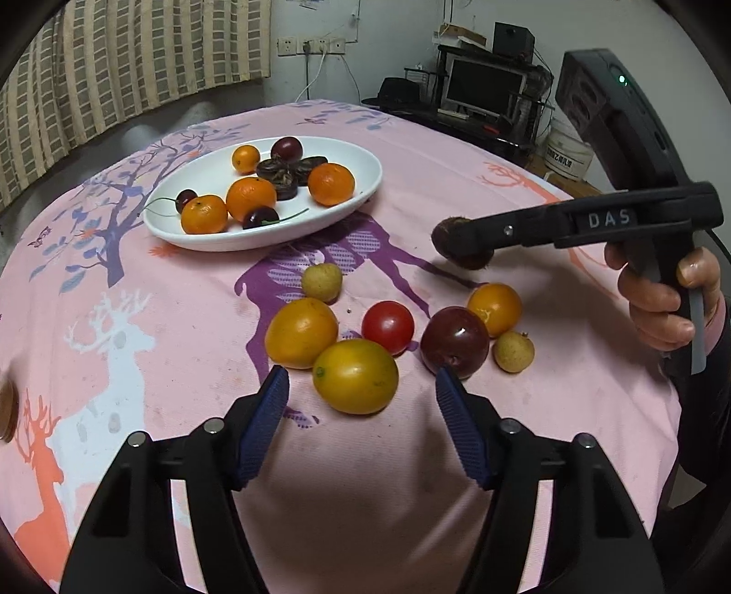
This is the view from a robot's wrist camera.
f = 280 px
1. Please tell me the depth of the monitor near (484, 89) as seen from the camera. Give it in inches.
Approx. 40.4 in
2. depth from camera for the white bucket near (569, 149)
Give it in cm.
Approx. 85.9 cm
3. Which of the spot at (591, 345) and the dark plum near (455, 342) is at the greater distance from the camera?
The spot at (591, 345)
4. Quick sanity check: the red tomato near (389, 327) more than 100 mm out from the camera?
Yes
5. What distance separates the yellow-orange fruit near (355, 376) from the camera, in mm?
Approx. 116 mm
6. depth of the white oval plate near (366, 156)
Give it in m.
Approx. 0.293 m
